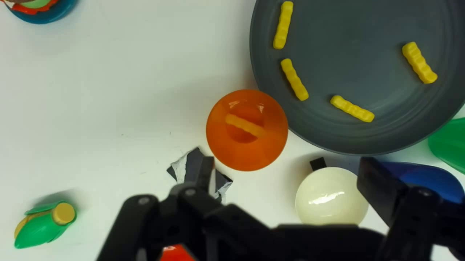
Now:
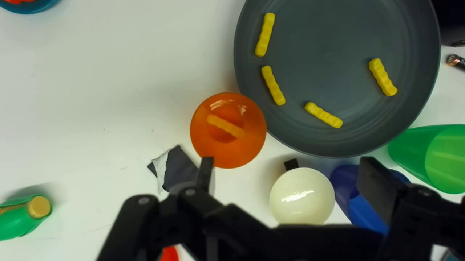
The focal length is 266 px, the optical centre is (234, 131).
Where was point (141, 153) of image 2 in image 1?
[160, 157]
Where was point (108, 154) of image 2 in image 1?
[128, 159]
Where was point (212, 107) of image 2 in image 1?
[230, 106]
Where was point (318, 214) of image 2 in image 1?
[350, 217]
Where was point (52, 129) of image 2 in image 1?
[73, 136]
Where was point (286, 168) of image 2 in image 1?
[312, 168]
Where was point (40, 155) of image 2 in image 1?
[63, 162]
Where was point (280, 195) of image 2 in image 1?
[307, 197]
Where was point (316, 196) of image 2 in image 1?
[347, 197]
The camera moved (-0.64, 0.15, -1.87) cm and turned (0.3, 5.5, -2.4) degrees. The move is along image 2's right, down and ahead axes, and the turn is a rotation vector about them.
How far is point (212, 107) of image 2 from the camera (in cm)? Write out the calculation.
Match in image 1: (230, 106)
Lens distortion: small
Without the rotation = (230, 106) rotated by (-0.3, -5.5, 2.4) degrees = (205, 107)
Parallax in x = 205 - 212 = -7 px, too small to triangulate
Depth ≈ 25.9 cm
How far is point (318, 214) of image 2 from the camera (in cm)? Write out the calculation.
Match in image 1: (350, 217)
Lens distortion: small
Without the rotation = (350, 217) rotated by (-0.3, -5.5, 2.4) degrees = (317, 220)
Parallax in y = 220 - 214 = 6 px, too small to triangulate
Depth ≈ 34.5 cm
